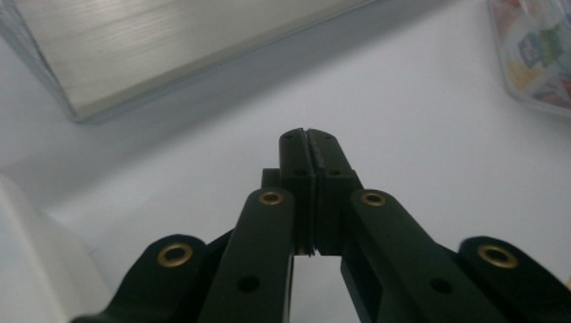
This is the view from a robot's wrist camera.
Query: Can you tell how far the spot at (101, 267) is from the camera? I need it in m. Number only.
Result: 0.142
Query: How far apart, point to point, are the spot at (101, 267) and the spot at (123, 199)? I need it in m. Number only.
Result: 0.036
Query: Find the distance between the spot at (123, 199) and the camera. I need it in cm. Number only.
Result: 16.0
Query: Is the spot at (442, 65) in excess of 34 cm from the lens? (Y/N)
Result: N.
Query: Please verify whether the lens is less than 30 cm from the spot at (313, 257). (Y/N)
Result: Y.
